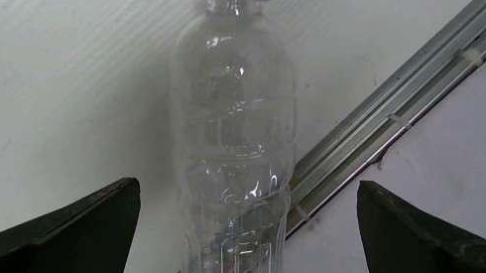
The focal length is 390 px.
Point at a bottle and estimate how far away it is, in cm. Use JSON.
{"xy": [233, 108], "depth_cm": 20.2}
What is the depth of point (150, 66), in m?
0.21
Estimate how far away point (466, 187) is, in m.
0.31
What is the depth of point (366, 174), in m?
0.27
